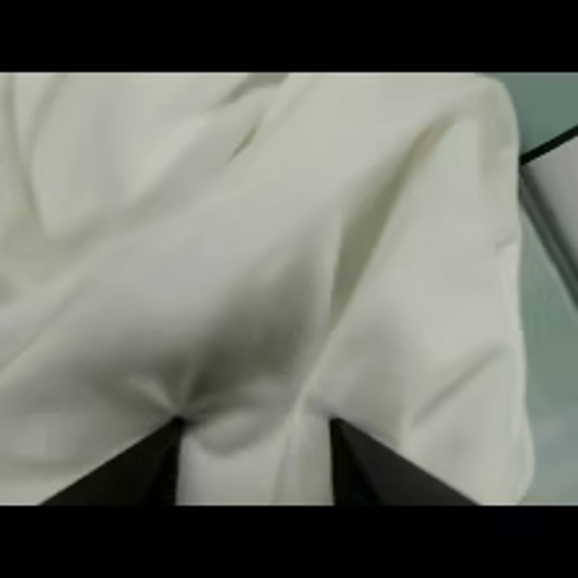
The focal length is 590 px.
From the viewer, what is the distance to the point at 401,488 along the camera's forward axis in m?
0.141

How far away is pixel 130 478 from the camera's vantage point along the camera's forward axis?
145 millimetres
